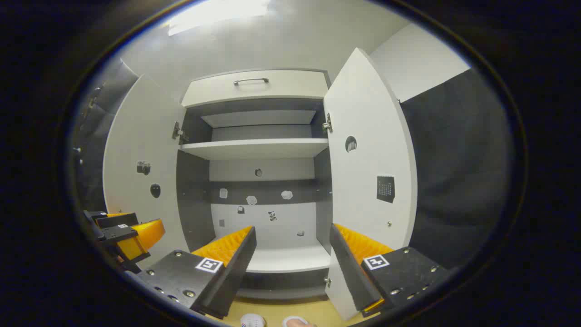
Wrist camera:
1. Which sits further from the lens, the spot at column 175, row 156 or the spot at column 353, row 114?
The spot at column 175, row 156.
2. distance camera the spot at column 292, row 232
About 23.6 in.
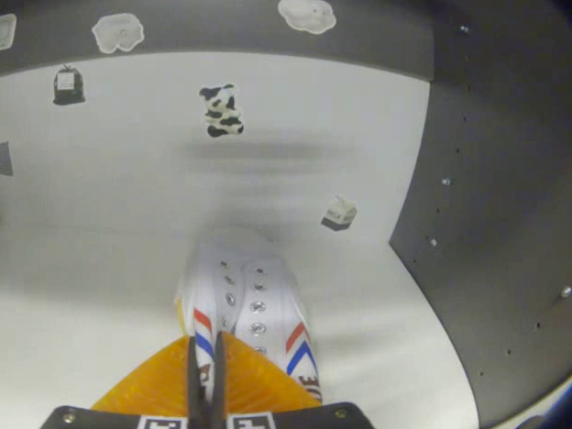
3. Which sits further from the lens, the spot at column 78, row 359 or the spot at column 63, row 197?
The spot at column 63, row 197.
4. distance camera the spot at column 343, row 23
About 7.9 in.
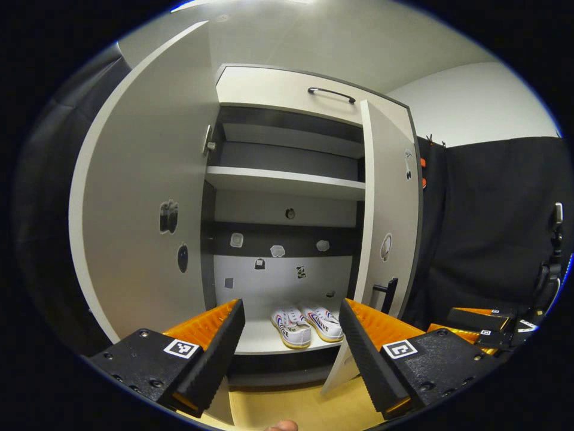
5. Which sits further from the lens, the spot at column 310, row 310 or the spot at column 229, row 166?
The spot at column 229, row 166.
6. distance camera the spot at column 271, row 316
About 19.4 in.
